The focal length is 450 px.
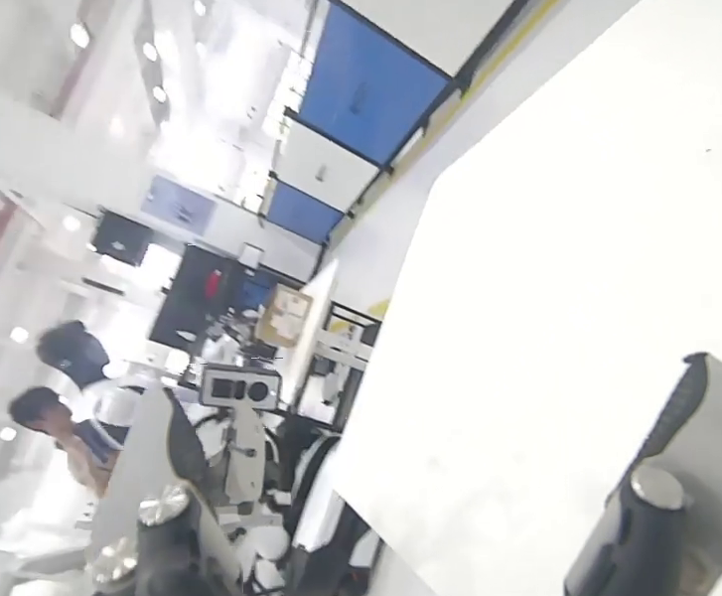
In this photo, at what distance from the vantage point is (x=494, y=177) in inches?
22.89

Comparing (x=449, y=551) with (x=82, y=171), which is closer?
(x=449, y=551)

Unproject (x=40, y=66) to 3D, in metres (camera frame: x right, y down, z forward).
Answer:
(-2.461, -1.783, 4.387)

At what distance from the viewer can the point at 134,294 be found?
477.6 centimetres

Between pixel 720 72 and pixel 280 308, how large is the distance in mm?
1943

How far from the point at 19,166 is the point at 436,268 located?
12.919ft

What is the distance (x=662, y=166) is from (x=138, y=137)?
5.681 metres

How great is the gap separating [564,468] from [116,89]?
18.289 feet

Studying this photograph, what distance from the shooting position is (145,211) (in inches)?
158.16

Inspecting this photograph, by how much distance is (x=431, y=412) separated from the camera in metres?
0.504

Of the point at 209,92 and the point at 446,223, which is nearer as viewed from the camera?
the point at 446,223

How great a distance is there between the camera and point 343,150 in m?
3.751

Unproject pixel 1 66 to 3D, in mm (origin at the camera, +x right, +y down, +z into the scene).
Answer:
(-2554, -1643, 4100)

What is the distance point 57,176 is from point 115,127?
148.5 centimetres

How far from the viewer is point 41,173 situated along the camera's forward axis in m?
3.748

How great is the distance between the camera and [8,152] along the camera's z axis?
3.676 metres

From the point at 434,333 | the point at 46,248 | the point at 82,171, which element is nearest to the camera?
the point at 434,333

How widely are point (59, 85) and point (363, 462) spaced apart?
199.47 inches

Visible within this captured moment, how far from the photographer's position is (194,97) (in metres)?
5.356

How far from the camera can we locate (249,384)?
40.0 cm

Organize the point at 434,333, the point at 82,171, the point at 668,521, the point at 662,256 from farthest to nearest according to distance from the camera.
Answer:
the point at 82,171 → the point at 434,333 → the point at 662,256 → the point at 668,521

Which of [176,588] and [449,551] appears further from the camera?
[449,551]

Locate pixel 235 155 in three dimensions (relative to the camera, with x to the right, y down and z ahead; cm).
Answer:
(-128.3, -150.3, 546.8)
